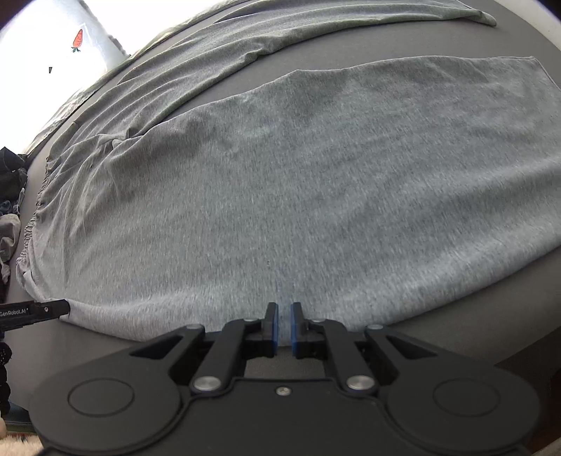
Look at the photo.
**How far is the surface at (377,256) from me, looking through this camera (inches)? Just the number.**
6.2

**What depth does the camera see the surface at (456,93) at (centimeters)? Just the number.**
18.5

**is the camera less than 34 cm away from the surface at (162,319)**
yes

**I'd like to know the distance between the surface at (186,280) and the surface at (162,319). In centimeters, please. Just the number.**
3.6

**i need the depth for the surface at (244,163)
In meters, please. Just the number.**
0.215

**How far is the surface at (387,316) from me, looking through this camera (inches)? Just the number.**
5.6

